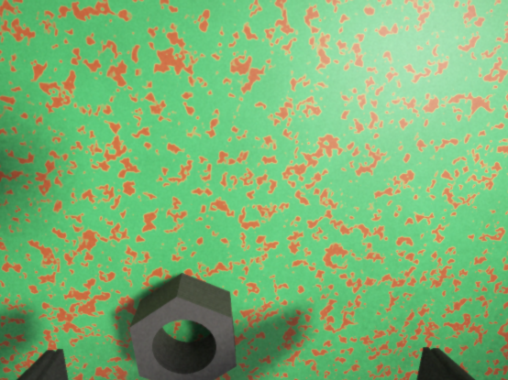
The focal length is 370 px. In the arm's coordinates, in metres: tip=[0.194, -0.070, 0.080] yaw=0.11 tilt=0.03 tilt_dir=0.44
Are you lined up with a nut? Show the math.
Nut: pixel (175, 353)
Spot straight below the gripper: (237, 291)
Gap right in the image ≈ -0.027 m
Gap up in the image ≈ -0.024 m
Image right, in the arm's axes = (cos(yaw), sin(yaw)) = (cos(0.11), sin(0.11)) = (0.994, 0.110)
Image up, in the arm's axes = (-sin(yaw), cos(yaw)) = (-0.110, 0.994)
Move = gap right × image right + gap up × image up = -0.027 × (0.994, 0.110) + (-0.024) × (-0.110, 0.994) = (-0.024, -0.027) m
New position = tip + move = (0.194, -0.070) + (-0.024, -0.027) = (0.170, -0.097) m
Length of the move = √((-0.024)² + (-0.027)²) = 0.036 m
Lined up (within 0.02 m)? 0.036 ≥ 0.02, so no
